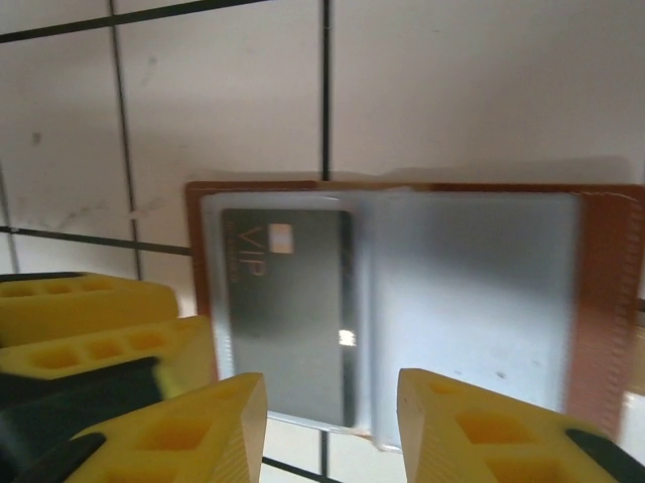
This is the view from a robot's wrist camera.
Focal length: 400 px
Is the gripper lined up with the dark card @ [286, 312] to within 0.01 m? No.
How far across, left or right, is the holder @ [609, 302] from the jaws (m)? Estimate: 0.080 m to the right.
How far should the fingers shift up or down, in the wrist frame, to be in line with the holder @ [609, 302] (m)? 0.007 m up in the wrist view.
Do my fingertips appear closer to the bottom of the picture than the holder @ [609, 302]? Yes.
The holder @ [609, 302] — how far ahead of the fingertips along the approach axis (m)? Looks like 0.026 m.
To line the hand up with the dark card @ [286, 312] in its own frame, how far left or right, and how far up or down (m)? It's 0.016 m to the left and 0.021 m down in the gripper's frame.
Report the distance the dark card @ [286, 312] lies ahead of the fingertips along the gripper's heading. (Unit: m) Roughly 0.060 m.
